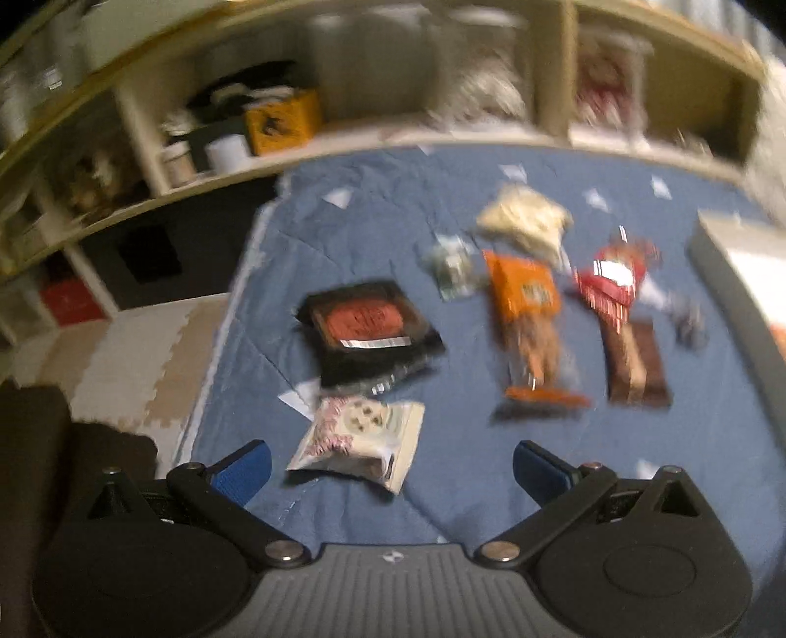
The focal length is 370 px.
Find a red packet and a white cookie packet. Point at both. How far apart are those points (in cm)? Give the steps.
Red packet: pixel (614, 285), depth ≈ 25.8 cm
White cookie packet: pixel (359, 435), depth ≈ 19.1 cm
Difference in the image plane ≈ 22.5 cm
Depth difference = 25.8 − 19.1 = 6.7 cm
Distance = √(difference in the image plane² + depth difference²) = √(22.5² + 6.7²) = 23.5 cm
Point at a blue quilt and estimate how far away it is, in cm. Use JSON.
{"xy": [246, 344], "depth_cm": 27.0}
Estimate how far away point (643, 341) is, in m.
0.244
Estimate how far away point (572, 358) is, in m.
0.246
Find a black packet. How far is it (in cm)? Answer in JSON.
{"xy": [366, 327], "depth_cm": 23.0}
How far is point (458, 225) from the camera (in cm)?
33.8
